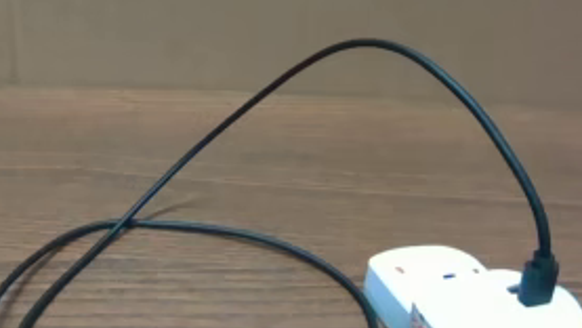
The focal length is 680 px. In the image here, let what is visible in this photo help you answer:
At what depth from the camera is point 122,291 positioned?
1.229 feet

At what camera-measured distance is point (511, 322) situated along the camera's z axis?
0.31m

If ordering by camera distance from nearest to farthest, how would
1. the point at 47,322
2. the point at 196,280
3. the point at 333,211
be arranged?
1. the point at 47,322
2. the point at 196,280
3. the point at 333,211

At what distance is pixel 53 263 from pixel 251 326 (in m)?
0.12

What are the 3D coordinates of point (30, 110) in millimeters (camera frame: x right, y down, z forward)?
(-223, -45, 556)

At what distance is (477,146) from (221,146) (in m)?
0.20

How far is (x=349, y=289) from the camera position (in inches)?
15.84

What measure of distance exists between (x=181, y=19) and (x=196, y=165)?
0.16 m

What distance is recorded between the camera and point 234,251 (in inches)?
16.56

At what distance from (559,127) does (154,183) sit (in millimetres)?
353

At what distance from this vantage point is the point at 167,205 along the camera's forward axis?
0.46 m

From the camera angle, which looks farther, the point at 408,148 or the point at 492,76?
the point at 492,76

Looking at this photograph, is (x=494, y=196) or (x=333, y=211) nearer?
(x=333, y=211)

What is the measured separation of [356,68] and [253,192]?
20.4 cm

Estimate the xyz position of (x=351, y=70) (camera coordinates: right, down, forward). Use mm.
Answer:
(52, -85, 634)

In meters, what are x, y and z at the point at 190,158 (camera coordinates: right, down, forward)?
(-0.072, -0.004, 0.484)

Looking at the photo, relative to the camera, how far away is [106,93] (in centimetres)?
60.1

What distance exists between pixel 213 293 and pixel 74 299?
77mm

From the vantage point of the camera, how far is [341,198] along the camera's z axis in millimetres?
487

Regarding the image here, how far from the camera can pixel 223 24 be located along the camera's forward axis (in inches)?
23.62

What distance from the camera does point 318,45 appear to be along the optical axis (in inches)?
24.35

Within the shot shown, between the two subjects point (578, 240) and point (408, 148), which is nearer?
point (578, 240)

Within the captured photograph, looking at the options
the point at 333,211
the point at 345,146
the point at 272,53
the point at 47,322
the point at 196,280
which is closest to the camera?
the point at 47,322
